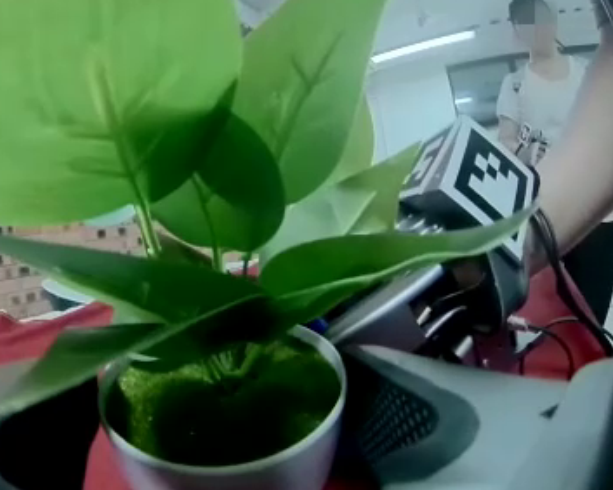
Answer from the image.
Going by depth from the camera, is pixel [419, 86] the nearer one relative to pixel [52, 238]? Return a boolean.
False

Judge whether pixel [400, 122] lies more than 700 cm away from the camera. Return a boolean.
False

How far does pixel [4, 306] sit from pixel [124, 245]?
70.0 cm.

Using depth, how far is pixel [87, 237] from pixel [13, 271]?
41.4 cm.

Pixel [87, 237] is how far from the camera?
103.1 cm.

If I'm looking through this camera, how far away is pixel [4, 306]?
67.8 cm.

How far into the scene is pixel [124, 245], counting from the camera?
121.2 cm.

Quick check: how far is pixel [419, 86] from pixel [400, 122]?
69.9 cm.

